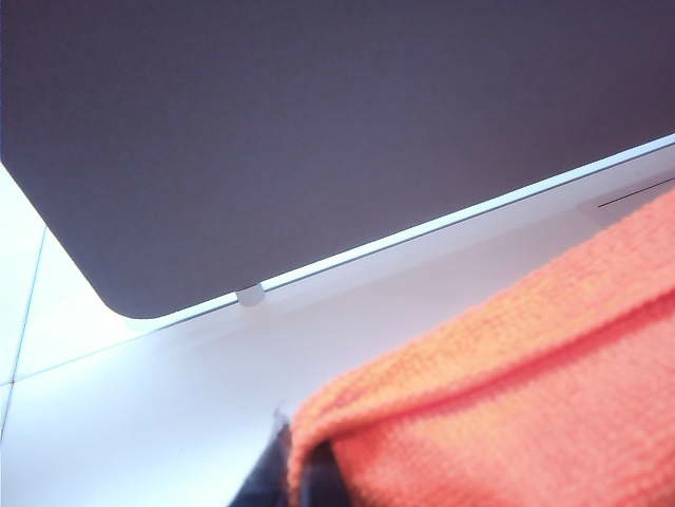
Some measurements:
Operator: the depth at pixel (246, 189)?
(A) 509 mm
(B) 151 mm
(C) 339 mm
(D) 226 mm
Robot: (C)
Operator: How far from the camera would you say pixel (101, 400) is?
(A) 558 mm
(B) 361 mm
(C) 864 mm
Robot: (B)
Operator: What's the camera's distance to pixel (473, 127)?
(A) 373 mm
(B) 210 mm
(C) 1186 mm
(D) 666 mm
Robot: (A)
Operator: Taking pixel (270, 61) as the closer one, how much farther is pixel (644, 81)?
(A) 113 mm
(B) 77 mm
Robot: (A)
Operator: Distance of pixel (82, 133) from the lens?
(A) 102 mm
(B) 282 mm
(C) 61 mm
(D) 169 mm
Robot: (B)
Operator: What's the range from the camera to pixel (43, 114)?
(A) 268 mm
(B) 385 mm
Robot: (A)
